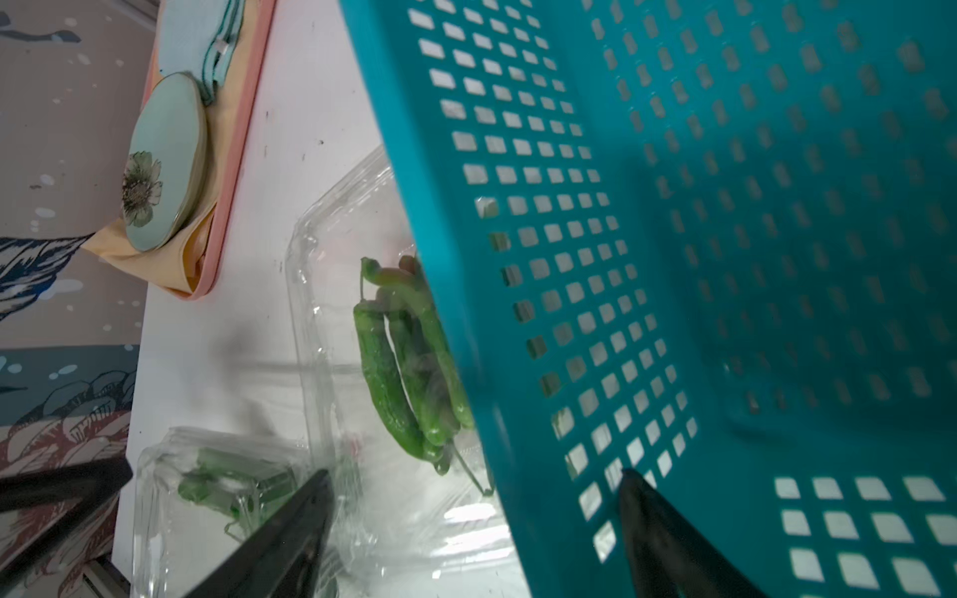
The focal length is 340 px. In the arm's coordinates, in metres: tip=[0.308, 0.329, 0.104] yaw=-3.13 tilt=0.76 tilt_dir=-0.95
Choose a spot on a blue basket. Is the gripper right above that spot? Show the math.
Blue basket: pixel (676, 175)
Where the gripper would land: (560, 424)
Offset right in the picture ~ 0.059 m
Offset up in the picture ~ 0.107 m
Picture right, in the arm's axes = (cos(yaw), sin(yaw)) = (cos(-3.13), sin(-3.13)) = (-1.000, -0.012)
Picture up, in the arm's axes = (-sin(yaw), cos(yaw)) = (0.012, -1.000)
Move = offset right * picture right + offset up * picture up = 0.059 * (-1.000, -0.012) + 0.107 * (0.012, -1.000) = (-0.058, -0.108) m
Goal = tip + move = (0.308, 0.329) + (-0.058, -0.108) = (0.250, 0.221) m
Length of the move = sqrt((-0.058)**2 + (-0.108)**2) = 0.123 m
Lined up (within 0.02 m)? 0.123 >= 0.02, so no
